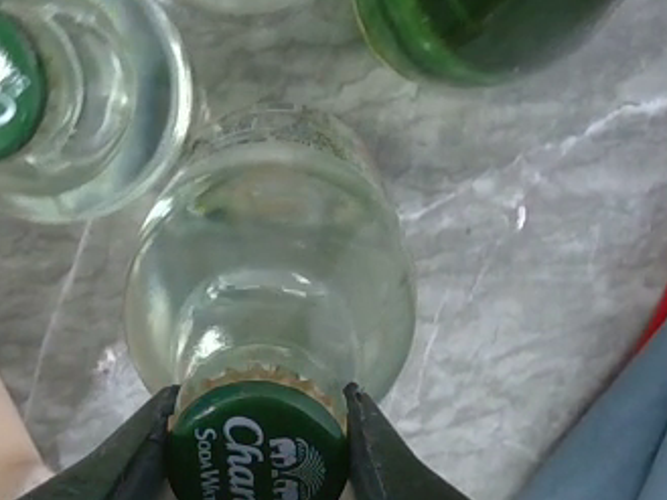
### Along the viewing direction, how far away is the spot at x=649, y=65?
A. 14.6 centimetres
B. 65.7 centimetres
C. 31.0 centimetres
C.

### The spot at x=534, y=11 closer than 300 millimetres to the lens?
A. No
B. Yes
B.

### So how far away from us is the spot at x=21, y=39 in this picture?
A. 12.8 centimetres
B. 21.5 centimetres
A.

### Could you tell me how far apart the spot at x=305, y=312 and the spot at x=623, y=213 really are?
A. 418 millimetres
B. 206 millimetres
B.

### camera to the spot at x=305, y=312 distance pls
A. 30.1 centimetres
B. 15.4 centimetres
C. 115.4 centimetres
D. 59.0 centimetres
B.

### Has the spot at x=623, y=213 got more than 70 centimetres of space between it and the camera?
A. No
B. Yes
A.

